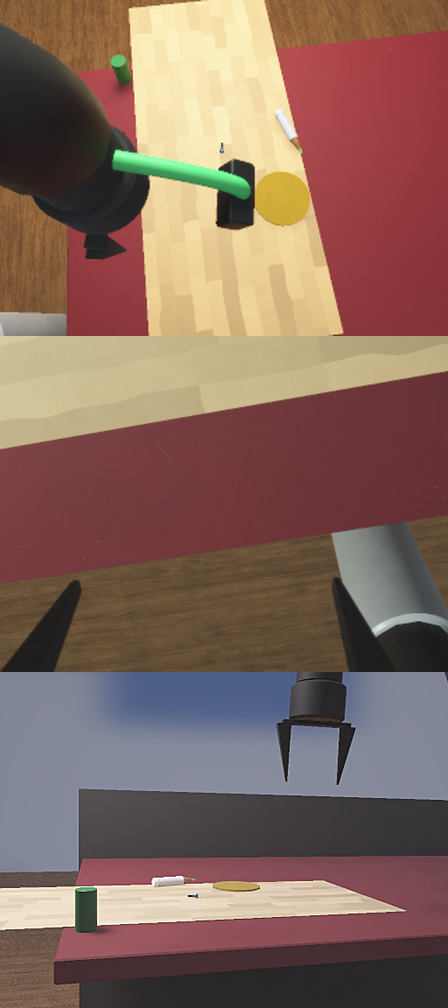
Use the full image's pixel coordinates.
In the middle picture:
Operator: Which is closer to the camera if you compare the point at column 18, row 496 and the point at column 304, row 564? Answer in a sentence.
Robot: Of the point at column 18, row 496 and the point at column 304, row 564, the camera is closer to the point at column 18, row 496.
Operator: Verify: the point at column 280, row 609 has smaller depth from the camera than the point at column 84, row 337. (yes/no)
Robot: No
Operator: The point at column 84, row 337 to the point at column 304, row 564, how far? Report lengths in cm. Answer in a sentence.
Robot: The point at column 304, row 564 lies at a distance from the point at column 84, row 337 of about 99 centimeters.
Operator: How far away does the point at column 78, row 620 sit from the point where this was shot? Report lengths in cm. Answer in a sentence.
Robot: The estimated depth of the point at column 78, row 620 from the camera is 138 centimeters.
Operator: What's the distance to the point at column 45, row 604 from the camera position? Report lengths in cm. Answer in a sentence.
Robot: From the lens, the point at column 45, row 604 is about 135 centimeters away.
